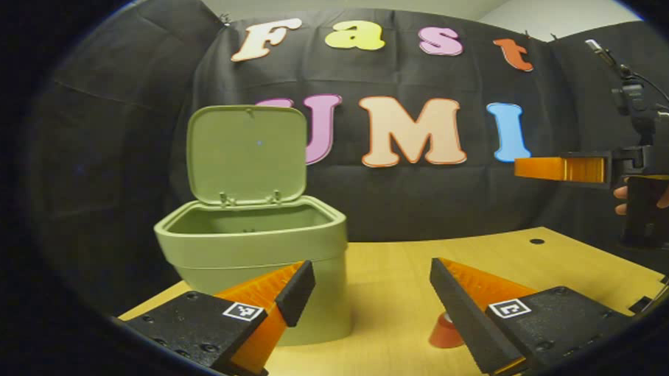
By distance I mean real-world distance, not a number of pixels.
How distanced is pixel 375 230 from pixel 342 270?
0.576m

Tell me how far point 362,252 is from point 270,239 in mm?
574

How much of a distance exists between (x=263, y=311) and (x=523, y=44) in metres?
1.283

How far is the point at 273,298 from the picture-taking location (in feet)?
0.331

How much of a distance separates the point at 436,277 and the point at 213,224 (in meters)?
0.353

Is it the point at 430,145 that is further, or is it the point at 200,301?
the point at 430,145

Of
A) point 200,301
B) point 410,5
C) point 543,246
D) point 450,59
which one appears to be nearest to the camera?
point 200,301

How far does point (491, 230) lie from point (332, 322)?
0.740m

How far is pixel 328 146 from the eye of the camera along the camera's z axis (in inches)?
29.60

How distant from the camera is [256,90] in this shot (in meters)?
0.763

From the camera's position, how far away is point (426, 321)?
0.354m

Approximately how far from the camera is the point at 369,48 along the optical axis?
2.385 feet

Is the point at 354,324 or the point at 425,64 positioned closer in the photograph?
the point at 354,324

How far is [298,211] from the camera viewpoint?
1.327 feet

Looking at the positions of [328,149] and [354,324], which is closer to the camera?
[354,324]

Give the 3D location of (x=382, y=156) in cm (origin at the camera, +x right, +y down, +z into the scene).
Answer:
(15.5, -11.6, 73.0)

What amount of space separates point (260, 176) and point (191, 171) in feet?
0.393

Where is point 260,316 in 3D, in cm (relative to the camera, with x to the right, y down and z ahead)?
(-3.2, 5.9, 7.8)

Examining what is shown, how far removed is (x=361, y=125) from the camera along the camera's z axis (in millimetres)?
721

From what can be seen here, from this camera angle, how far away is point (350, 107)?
0.718 meters

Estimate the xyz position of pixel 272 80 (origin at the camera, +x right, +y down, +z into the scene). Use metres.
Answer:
(-0.243, -0.439, 0.753)

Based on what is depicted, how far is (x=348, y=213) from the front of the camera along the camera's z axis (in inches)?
32.11

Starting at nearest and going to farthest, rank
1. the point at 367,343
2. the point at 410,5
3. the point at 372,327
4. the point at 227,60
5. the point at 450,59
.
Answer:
the point at 367,343, the point at 372,327, the point at 450,59, the point at 227,60, the point at 410,5
